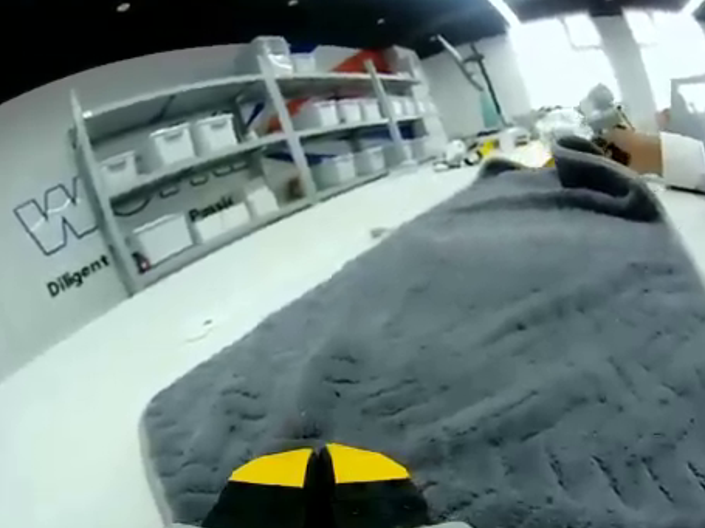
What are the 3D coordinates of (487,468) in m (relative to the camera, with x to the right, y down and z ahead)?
(0.046, 0.064, 0.085)

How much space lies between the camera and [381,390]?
139 mm

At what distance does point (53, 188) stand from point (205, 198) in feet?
4.33

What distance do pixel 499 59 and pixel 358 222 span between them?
576.3cm

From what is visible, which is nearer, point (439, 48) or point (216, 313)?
point (216, 313)

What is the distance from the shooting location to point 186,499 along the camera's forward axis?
96 mm

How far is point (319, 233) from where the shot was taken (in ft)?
2.07

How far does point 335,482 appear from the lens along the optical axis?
77 millimetres

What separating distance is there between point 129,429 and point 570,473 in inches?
10.24

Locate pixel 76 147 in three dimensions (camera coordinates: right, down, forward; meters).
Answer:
(-2.048, -0.990, 1.748)

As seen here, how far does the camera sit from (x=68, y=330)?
66.06 inches

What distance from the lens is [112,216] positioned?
4.907ft

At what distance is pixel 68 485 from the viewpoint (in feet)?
0.39

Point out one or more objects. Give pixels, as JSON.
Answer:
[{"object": "grey towel", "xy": [508, 349]}]

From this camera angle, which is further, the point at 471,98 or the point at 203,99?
the point at 471,98

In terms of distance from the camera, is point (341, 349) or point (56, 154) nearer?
point (341, 349)

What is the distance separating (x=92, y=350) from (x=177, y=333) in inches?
9.26

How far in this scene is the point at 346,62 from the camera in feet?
13.38
